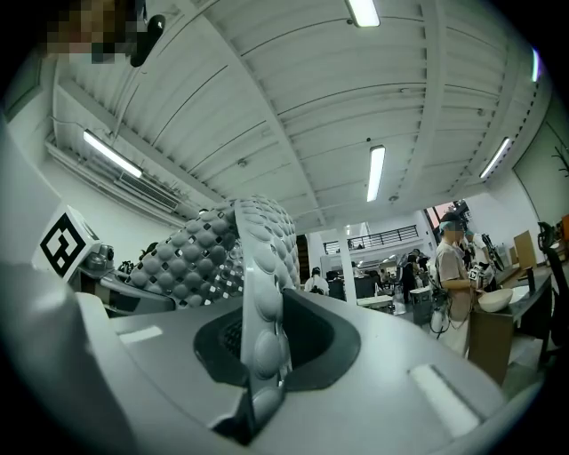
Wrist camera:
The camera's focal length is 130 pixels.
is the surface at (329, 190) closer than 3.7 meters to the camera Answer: yes
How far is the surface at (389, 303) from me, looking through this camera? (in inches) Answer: It's about 79.9 inches away.
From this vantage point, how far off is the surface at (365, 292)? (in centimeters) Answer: About 265.1 centimeters.
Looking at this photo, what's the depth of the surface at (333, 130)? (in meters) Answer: About 1.407 meters.
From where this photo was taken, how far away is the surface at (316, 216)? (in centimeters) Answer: 341.3 centimeters or so.
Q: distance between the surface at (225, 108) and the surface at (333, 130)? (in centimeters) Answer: I'd say 128.8 centimeters.
